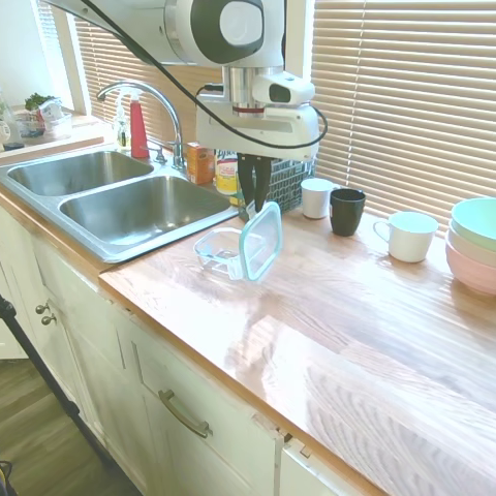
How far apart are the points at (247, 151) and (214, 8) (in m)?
0.214
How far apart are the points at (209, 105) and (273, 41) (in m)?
0.138
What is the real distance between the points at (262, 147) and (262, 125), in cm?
3.1
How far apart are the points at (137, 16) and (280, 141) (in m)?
0.237
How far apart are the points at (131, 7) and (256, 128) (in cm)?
21.6
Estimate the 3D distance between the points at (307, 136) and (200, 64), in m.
0.166
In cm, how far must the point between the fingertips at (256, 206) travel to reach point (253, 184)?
3.9
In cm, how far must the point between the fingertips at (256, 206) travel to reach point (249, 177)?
5.5
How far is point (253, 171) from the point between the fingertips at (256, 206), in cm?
6.6
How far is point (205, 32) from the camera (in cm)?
44.3
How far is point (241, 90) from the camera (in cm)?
54.8
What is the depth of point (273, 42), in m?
0.530
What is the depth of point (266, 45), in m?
0.524
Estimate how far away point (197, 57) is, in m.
0.470
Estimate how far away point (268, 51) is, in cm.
53.0
